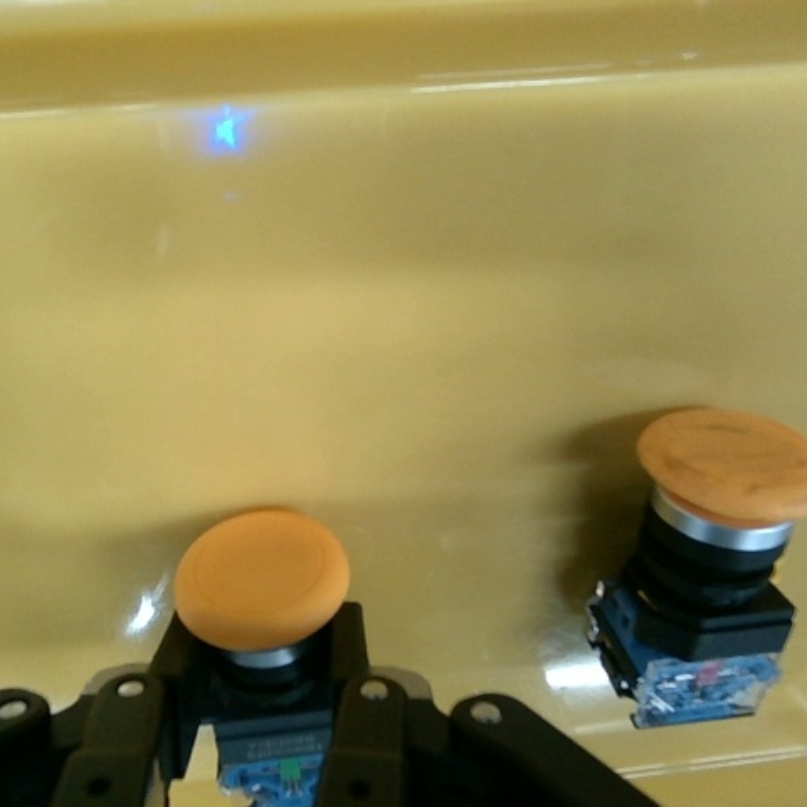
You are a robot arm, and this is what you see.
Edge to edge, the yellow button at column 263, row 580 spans 3.7 centimetres.
